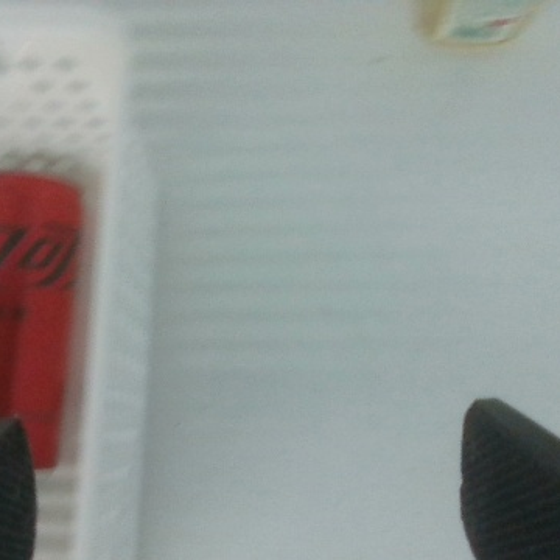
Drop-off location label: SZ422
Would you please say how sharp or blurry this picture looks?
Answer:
Blurry and slightly hazy
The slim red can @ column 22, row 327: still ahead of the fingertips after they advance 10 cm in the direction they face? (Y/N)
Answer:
Y
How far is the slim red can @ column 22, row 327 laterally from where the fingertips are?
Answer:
left by 10.0 cm
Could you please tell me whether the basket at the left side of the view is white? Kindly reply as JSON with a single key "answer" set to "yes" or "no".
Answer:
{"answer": "yes"}
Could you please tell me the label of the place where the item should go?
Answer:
SZ422
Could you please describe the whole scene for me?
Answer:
A red can with dark lettering lies in a white perforated basket on the left, beside a pale, mostly empty surface. Two dark gripper fingertips show at the lower left and lower right edges. Part of a small pale, yellowish object is visible near the top right.
